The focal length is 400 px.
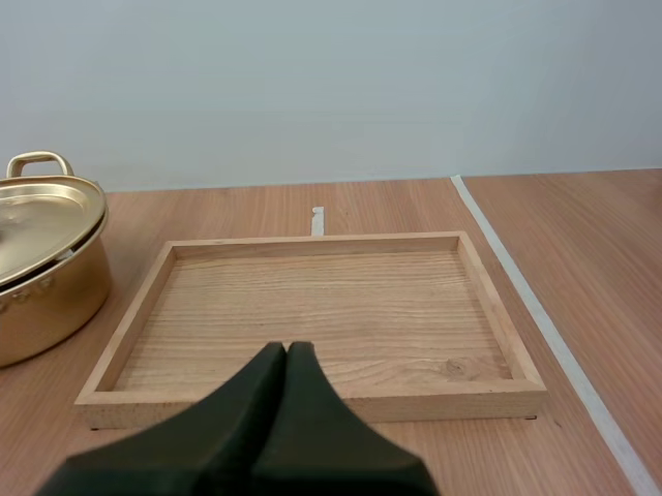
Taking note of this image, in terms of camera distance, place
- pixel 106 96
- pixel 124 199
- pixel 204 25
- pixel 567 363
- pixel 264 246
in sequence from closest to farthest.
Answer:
pixel 567 363 → pixel 264 246 → pixel 204 25 → pixel 106 96 → pixel 124 199

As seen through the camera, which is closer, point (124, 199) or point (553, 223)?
point (553, 223)

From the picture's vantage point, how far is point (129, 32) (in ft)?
1.242

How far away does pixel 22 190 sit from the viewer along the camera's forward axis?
0.330m

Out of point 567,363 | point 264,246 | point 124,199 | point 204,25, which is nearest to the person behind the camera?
point 567,363

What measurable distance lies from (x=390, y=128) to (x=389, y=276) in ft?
0.649

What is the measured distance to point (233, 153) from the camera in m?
0.455

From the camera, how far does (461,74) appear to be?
40.9 centimetres

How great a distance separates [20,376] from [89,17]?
0.322m

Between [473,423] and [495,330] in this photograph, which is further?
[495,330]

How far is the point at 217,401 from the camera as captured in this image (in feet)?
0.247

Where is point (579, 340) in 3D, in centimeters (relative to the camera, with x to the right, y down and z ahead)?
(16.9, 6.1, 27.3)

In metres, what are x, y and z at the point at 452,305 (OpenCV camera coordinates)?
(0.087, 0.039, 0.293)

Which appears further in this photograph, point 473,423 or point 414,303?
point 414,303

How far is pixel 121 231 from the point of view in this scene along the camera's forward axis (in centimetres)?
40.8

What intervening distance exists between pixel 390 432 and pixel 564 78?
0.399m

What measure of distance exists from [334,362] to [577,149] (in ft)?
1.300

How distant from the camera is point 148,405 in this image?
22.1cm

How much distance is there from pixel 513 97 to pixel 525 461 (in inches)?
14.21

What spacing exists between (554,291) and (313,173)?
0.282 metres

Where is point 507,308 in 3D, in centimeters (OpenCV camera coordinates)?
(13.0, 4.2, 30.0)

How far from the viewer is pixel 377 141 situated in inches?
17.72

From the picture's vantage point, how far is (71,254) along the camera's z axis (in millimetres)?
258
